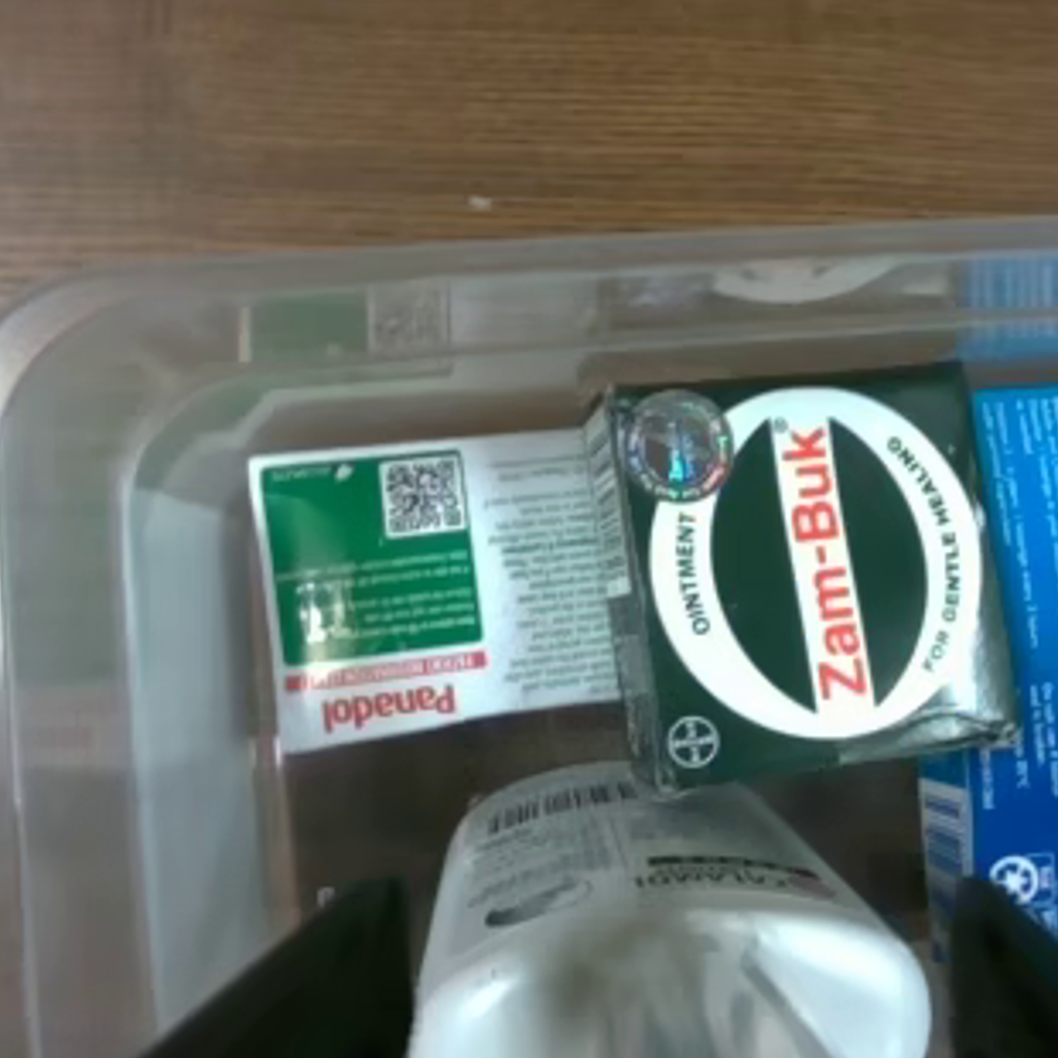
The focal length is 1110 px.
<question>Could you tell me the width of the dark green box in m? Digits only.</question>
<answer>0.063</answer>
